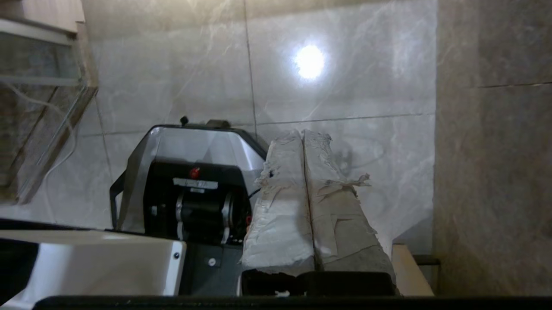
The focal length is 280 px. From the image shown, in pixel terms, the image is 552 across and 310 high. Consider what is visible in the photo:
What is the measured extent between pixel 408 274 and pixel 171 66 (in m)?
1.034

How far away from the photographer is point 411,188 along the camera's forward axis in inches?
36.38

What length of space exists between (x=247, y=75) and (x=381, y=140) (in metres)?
0.492

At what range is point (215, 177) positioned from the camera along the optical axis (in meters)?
0.761

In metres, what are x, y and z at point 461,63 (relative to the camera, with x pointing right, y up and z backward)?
(0.461, 0.237, -0.686)

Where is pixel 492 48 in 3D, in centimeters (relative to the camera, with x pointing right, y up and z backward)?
(44.3, 22.5, -56.5)

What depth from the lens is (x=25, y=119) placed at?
3.475ft

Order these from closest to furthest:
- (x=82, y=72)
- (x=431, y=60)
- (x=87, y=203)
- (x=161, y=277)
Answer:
(x=161, y=277) → (x=431, y=60) → (x=82, y=72) → (x=87, y=203)

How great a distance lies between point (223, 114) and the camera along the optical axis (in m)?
0.973

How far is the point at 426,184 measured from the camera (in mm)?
915

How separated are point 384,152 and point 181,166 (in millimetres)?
632

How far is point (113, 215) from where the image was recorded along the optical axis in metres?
0.877

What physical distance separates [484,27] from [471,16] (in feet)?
0.216

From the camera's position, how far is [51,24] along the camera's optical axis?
0.852 meters

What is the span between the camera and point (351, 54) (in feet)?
2.839

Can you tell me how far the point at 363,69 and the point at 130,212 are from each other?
0.828m

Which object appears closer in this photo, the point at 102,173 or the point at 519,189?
the point at 519,189

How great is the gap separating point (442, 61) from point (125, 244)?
2.925 ft

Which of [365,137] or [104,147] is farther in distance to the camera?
[104,147]

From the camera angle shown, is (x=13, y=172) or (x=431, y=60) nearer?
(x=431, y=60)

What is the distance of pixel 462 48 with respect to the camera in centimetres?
68.2

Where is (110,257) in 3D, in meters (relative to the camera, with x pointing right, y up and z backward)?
(-0.213, -0.127, -0.354)

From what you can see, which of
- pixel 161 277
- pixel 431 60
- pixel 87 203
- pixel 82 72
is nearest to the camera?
pixel 161 277
